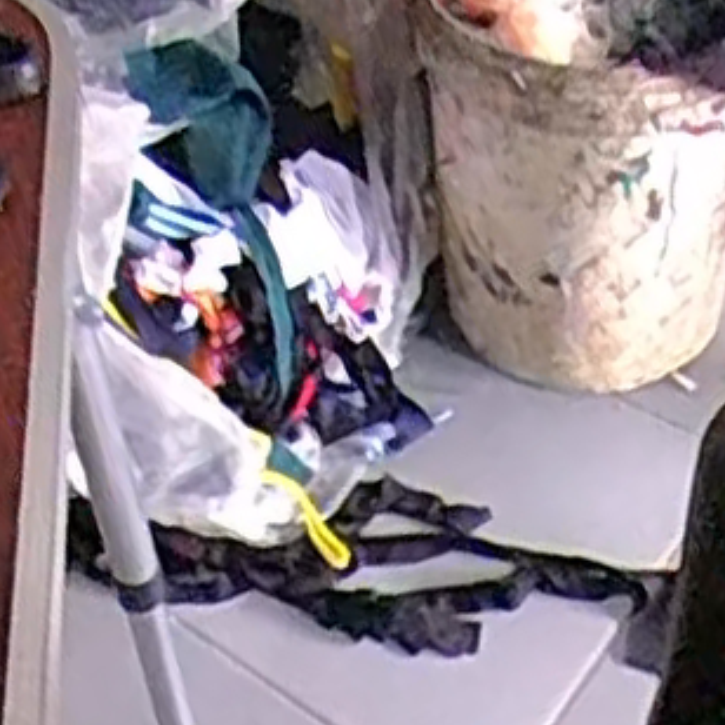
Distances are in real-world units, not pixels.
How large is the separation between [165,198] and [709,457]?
646 mm

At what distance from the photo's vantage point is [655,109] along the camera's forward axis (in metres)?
1.029

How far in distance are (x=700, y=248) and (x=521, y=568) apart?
29.7 centimetres

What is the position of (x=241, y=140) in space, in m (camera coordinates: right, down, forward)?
(-0.095, -0.174, 1.133)

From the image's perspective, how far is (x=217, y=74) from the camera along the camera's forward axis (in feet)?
3.567

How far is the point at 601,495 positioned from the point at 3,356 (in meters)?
0.832

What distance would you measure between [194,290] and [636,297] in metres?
0.361

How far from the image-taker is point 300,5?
1.144 m

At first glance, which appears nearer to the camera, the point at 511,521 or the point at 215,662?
the point at 215,662

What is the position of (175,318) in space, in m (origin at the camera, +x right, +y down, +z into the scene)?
(-0.141, -0.034, 1.108)

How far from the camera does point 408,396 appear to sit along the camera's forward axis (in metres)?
1.264

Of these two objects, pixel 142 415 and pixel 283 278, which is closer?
pixel 142 415

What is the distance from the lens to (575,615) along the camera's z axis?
1137 mm

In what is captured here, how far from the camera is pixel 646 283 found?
1.178m

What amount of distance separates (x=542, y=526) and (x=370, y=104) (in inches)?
15.19

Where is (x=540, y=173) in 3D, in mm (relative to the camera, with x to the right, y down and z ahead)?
(139, -148, 1121)

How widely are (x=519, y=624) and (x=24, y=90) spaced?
0.730m

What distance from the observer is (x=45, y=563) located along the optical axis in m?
0.414

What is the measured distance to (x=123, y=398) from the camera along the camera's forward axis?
3.442 feet

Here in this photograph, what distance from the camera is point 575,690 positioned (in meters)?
1.109
